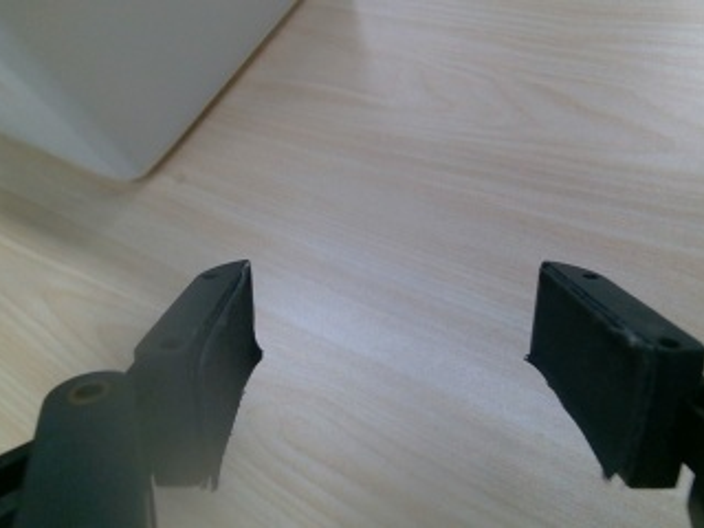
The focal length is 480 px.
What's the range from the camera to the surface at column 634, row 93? Approximately 21.6 centimeters.
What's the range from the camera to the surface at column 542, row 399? Approximately 16.2 centimeters.
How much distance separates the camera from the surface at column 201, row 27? Approximately 23.4 centimeters.
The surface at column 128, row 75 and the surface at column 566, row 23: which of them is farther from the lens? The surface at column 566, row 23.
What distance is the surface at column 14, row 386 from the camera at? Approximately 20.0 centimeters.
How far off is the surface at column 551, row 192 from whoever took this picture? Approximately 20.0 centimeters.
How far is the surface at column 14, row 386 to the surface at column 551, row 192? Approximately 24.0 centimeters.
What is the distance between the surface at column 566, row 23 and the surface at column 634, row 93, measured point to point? Approximately 5.8 centimeters.
